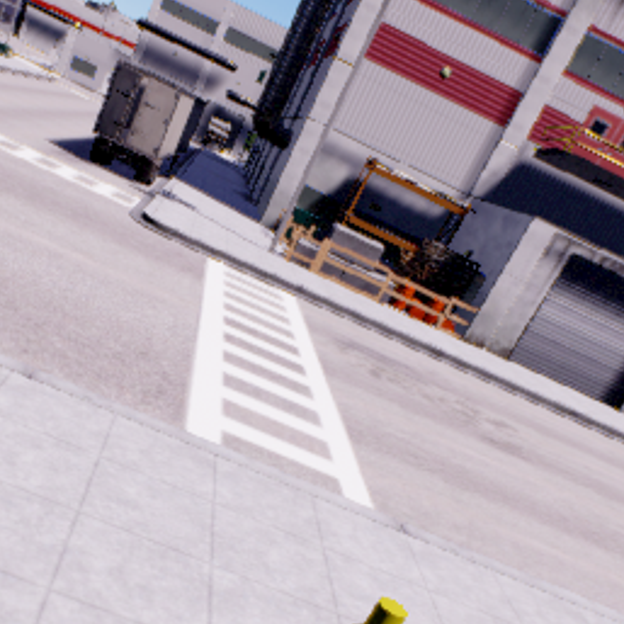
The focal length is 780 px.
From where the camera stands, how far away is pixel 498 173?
3743 cm

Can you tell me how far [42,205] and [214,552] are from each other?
15.0 m

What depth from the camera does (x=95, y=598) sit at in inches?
216

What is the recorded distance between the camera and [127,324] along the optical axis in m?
13.6

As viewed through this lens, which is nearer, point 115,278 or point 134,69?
point 115,278

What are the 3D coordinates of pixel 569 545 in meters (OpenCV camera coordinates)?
(4.31, 4.03, 13.50)

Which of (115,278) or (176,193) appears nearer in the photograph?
(115,278)

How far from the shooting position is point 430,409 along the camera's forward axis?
18456 millimetres

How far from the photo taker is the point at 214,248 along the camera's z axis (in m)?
24.3

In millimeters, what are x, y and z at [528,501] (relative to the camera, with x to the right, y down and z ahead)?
(3967, 3619, 14877)

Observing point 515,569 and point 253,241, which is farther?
point 253,241

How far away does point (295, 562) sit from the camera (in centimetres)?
760

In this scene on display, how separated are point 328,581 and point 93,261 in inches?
438

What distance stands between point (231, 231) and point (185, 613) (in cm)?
2464

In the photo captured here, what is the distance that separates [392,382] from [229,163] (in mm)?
58847

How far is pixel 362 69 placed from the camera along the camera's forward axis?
36.0 m

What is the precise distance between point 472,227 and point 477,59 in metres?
6.90

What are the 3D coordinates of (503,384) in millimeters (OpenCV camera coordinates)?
(6043, 2547, 26333)

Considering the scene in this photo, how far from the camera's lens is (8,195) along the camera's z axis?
19085mm

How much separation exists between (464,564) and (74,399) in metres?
5.24

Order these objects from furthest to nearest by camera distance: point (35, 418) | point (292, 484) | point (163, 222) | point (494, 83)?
point (494, 83)
point (163, 222)
point (292, 484)
point (35, 418)

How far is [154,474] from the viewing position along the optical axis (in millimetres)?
7931

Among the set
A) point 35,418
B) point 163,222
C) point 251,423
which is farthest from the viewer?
point 163,222
